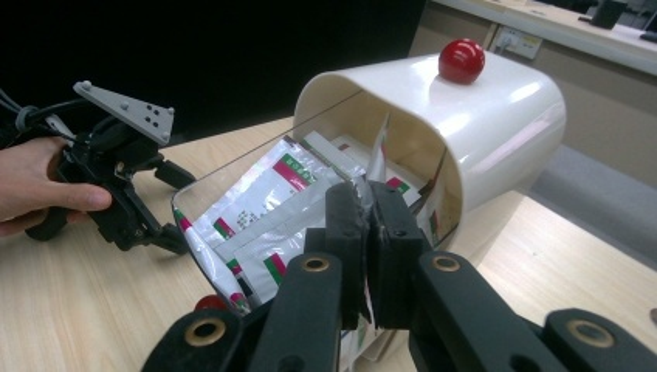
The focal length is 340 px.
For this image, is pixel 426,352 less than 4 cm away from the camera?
No.
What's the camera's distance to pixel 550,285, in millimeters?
365 mm.
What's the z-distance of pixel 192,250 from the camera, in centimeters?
15.2 cm.
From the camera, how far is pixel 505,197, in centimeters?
20.4 cm.
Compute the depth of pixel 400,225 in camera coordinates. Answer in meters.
0.081 m.
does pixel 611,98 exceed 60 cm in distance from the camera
Yes.
